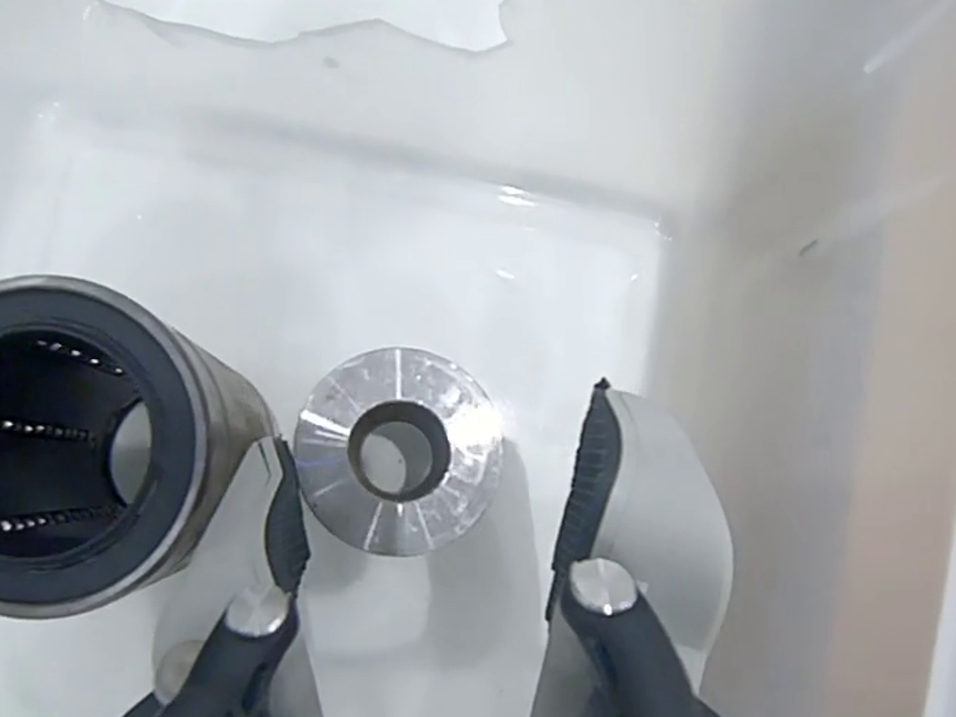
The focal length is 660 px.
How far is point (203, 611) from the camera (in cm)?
9.1
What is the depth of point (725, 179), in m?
0.154
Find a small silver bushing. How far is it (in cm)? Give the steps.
Location: (394, 501)
Edge pixels: (296, 423), (499, 481)
Size in the image = sqrt((499 - 296)^2 + (481 - 423)^2) = 211 px
Real size: about 3.8 cm
Depth = focal length * real size / size in the image = 660 * 3.8 / 211 = 11.9 cm
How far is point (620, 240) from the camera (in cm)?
17.5
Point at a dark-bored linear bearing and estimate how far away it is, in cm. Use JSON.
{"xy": [37, 443], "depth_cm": 12.5}
